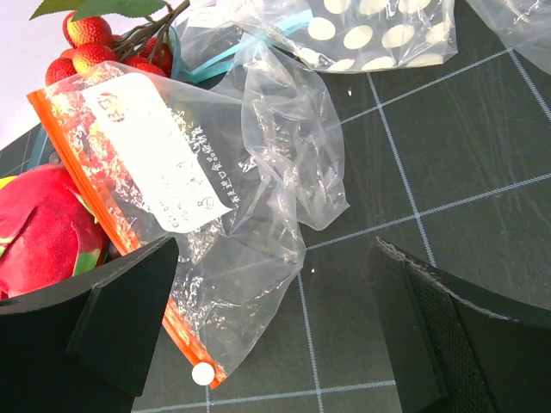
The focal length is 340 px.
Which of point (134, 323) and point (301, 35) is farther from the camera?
point (301, 35)

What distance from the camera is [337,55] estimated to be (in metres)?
0.34

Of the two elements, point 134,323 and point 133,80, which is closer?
point 134,323

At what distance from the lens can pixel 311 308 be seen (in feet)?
0.89

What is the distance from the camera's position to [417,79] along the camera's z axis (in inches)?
11.57

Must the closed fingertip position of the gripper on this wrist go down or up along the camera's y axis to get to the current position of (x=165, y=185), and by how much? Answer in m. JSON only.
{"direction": "up", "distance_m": 0.034}

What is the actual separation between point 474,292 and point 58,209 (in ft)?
0.89

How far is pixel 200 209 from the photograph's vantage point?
27.0cm

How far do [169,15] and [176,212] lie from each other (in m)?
0.23

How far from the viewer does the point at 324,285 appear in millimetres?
273

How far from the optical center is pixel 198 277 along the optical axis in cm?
25.5

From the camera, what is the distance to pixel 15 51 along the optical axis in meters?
0.55

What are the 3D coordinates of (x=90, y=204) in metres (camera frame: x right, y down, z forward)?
(-0.143, -0.001, 0.257)

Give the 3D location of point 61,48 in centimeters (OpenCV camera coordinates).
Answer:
(-35.8, -26.2, 55.5)

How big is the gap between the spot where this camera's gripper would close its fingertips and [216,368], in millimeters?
137

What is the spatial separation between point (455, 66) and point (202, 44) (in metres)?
0.30

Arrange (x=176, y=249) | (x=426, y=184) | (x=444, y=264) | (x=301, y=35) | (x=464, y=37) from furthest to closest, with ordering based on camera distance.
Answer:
(x=301, y=35), (x=464, y=37), (x=426, y=184), (x=444, y=264), (x=176, y=249)

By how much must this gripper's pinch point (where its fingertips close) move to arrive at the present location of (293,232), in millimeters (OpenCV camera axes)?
(17, 5, 140)

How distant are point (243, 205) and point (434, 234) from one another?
15.0 centimetres

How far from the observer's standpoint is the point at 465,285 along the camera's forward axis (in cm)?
9.2

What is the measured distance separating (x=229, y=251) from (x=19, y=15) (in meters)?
0.53

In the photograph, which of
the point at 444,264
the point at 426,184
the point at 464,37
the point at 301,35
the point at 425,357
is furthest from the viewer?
the point at 301,35

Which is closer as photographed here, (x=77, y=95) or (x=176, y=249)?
(x=176, y=249)

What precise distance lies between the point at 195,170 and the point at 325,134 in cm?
12.8

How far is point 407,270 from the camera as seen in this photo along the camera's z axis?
10.7cm

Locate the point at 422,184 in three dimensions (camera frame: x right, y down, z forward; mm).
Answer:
(113, -17, 262)

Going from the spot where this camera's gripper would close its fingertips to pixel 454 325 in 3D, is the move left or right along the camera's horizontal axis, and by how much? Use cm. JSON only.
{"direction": "right", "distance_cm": 4.4}
